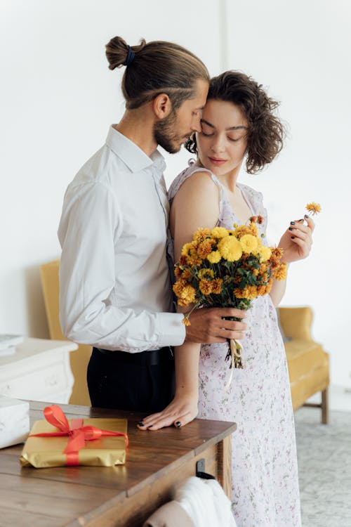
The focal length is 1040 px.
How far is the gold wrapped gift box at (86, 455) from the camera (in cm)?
202.3
